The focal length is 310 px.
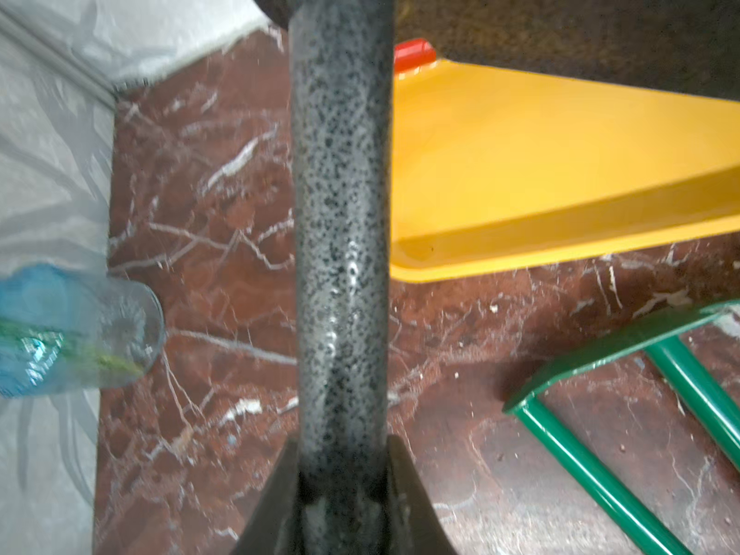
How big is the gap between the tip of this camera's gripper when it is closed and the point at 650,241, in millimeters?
224

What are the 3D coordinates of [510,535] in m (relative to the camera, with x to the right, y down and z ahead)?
(0.109, 0.190, 0.256)

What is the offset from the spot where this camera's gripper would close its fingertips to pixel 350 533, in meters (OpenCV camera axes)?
(0.004, -0.001, -0.031)

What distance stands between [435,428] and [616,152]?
272 mm

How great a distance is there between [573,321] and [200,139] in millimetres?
474

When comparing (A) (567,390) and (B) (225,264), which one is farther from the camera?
(B) (225,264)

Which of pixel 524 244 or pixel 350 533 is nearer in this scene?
pixel 350 533

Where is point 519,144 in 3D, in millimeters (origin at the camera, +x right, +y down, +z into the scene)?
(139, -118, 305)

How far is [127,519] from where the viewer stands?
33.2cm

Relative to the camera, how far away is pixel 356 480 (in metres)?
0.066

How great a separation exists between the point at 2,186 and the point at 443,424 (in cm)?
57.2

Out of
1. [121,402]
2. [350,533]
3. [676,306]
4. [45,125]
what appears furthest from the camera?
[45,125]

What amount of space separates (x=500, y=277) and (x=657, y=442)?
0.155m

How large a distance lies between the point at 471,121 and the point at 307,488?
33.5 cm

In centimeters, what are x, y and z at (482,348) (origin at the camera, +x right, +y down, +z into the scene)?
(9.7, 5.8, 28.4)

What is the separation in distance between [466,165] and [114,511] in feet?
1.735

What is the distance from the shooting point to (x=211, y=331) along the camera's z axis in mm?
351

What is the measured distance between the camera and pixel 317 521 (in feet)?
0.209

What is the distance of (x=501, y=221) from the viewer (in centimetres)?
29.6

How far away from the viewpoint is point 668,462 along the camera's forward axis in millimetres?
245

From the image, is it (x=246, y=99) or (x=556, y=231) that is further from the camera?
(x=246, y=99)

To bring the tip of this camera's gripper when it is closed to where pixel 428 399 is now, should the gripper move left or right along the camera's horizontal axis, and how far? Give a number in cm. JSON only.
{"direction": "right", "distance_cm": 5.9}

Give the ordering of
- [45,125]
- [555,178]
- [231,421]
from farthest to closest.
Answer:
1. [45,125]
2. [231,421]
3. [555,178]

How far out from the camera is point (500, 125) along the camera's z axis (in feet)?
1.023

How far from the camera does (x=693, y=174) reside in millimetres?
270

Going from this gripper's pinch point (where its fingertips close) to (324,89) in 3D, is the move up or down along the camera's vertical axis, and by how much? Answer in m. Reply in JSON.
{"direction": "up", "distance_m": 0.082}

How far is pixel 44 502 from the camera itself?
13.32 inches
